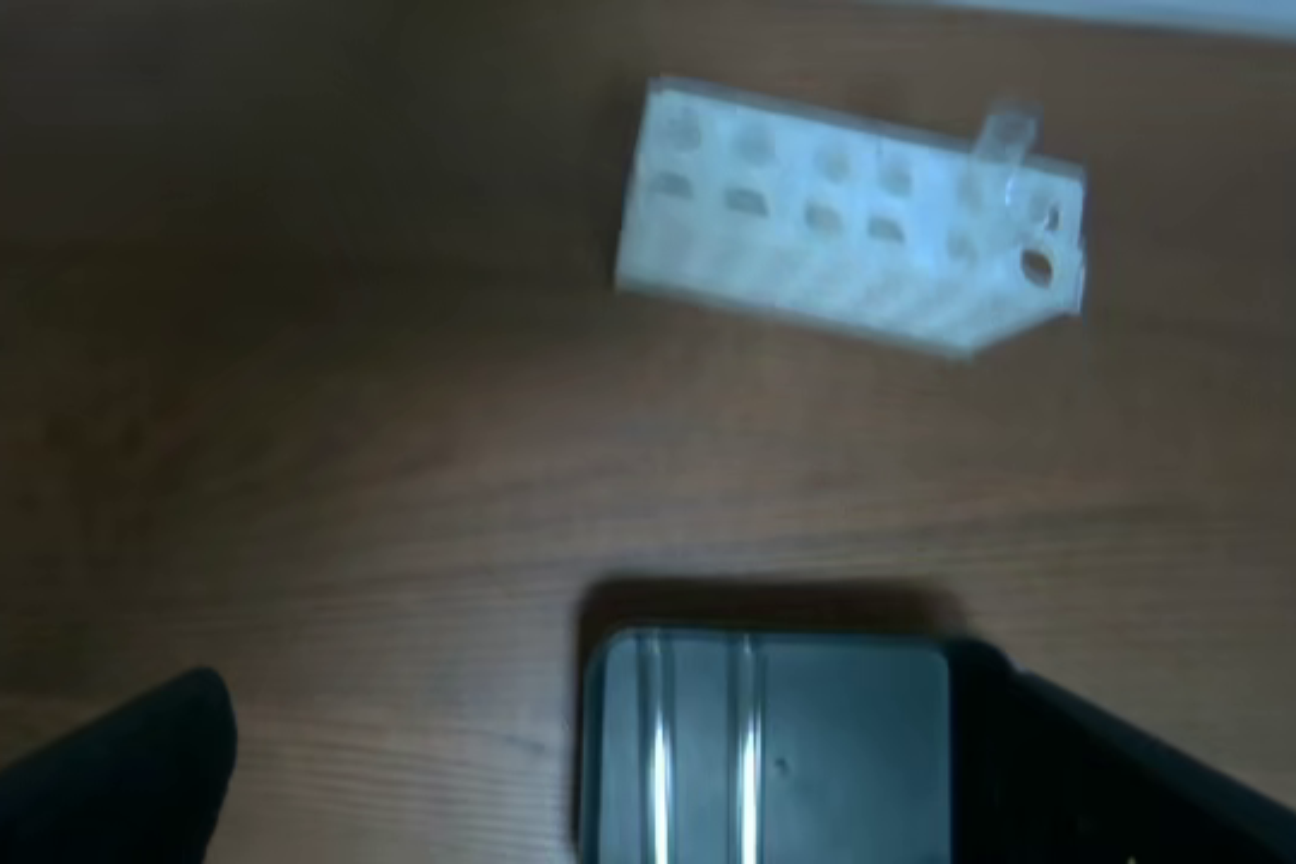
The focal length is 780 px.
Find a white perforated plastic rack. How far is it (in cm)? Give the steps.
Position in the image: (848, 224)
Edge pixels: (630, 201), (1080, 240)
Size in the image = sqrt((1080 - 630)^2 + (240 - 201)^2) = 452 px
True size ≈ 17.9 cm
Distance from the camera = focal length * true size / size in the image = 780 * 17.9 / 452 = 30.9 cm
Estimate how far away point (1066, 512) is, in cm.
38.3
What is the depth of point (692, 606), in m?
0.366
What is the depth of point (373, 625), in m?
0.357
